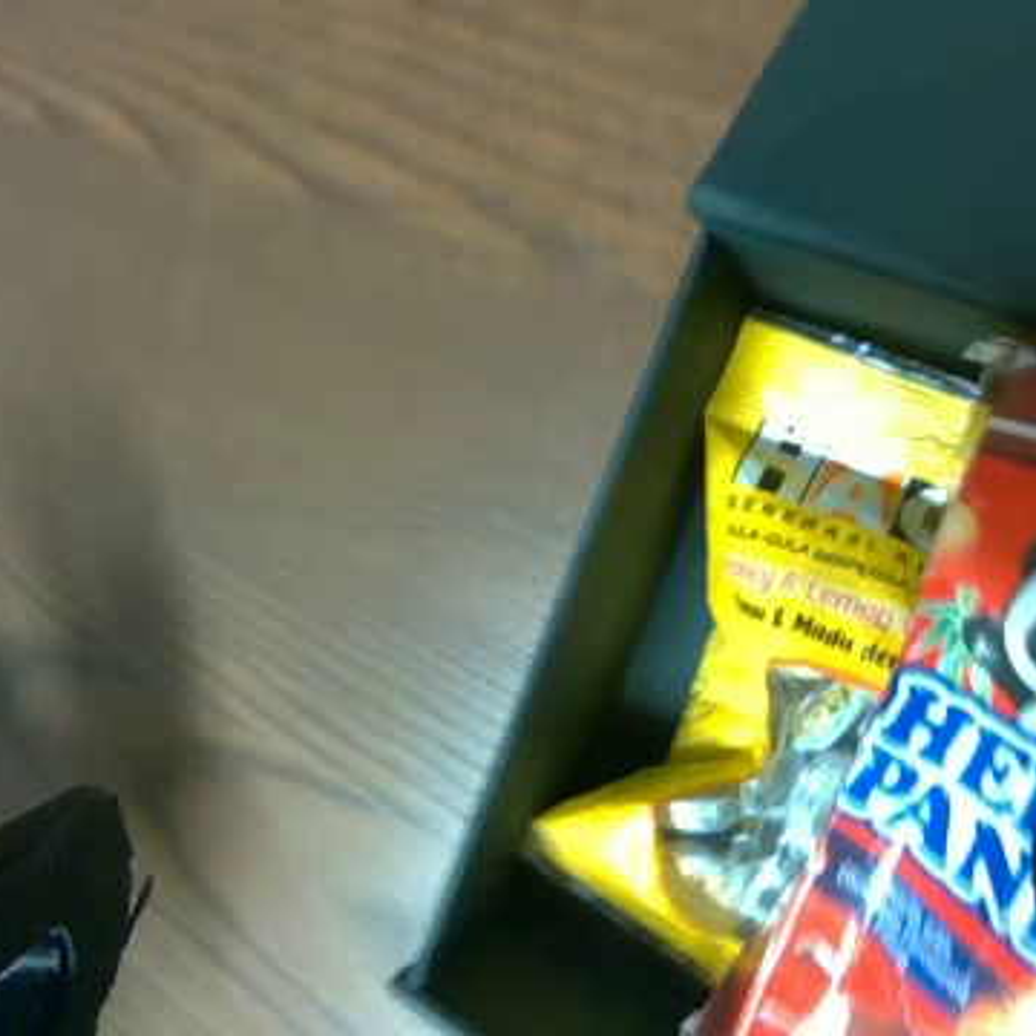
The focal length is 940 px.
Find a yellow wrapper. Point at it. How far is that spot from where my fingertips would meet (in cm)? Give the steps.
Where the fingertips would meet: at (568, 857), depth ~ 9.5 cm
Yellow wrapper: at (844, 433), depth ~ 21.3 cm
Forward = object depth - fingertip depth = 21.3 - 9.5 = 11.8 cm
Right of the fingertips ~ 6.3 cm
Down from the fingertips ~ -5.3 cm
Total distance = sqrt(forward**2 + right**2 + down**2) = sqrt(11.8**2 + 6.3**2 + (-5.3)**2) = 14.4 cm
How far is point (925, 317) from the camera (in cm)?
18.5
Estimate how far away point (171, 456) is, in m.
0.333
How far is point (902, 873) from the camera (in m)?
0.147
